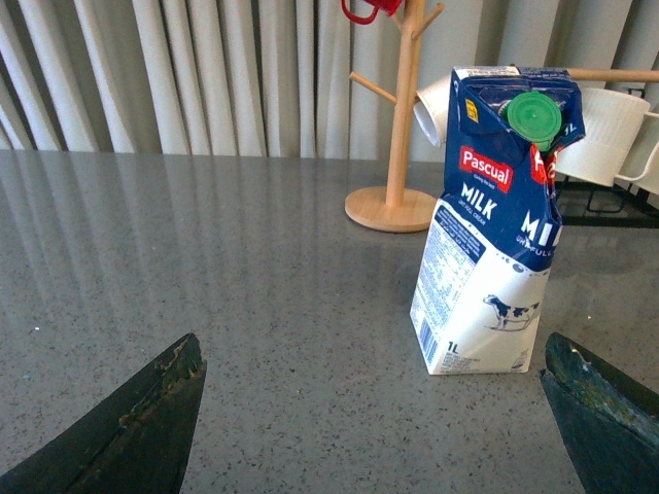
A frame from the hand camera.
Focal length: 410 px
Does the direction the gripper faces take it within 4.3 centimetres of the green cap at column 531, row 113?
no
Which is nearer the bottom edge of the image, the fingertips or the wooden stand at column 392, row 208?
the fingertips
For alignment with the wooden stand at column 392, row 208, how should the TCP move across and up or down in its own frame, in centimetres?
7.3 centimetres right, then 14.5 centimetres down
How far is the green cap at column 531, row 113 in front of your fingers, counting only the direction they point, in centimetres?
approx. 15.3 centimetres
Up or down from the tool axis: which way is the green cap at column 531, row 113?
up
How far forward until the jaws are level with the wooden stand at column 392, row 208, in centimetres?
approx. 41.1 centimetres
